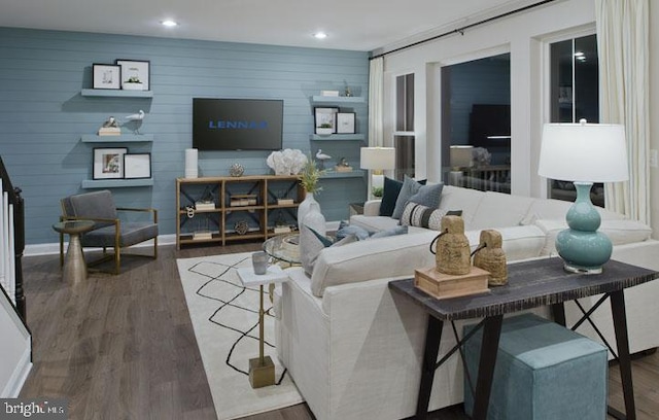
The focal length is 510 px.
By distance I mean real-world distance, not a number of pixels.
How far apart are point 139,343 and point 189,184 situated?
334 centimetres

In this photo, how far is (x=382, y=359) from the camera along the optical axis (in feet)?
7.34

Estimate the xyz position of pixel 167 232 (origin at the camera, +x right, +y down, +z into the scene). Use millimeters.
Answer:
(-2051, 280, 6484)

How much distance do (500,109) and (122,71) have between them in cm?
428

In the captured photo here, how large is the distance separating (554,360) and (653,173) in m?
2.08

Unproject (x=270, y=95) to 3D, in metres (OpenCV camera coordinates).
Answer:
(-0.78, -1.51, 6.72)

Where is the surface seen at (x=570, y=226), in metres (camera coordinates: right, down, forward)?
(1.14, 0.08, 2.42)

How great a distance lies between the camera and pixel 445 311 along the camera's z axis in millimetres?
1864

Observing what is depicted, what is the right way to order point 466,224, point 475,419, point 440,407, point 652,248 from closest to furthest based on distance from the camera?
point 475,419, point 440,407, point 652,248, point 466,224

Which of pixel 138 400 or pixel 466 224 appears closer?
pixel 138 400

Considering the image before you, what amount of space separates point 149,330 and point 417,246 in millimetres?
2190

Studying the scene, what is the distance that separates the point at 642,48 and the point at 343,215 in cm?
454

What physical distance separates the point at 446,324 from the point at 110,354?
212 centimetres

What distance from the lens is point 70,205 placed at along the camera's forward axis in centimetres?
520

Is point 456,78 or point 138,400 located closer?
point 138,400

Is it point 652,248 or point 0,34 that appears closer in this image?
point 652,248

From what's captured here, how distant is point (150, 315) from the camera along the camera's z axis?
3.90m

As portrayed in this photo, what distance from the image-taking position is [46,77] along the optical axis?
19.0ft

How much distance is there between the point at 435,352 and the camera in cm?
225

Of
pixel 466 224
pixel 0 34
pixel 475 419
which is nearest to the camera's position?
pixel 475 419

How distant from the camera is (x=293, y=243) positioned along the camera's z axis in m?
4.09

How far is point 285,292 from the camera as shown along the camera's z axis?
2678 millimetres

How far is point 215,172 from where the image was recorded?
21.6ft
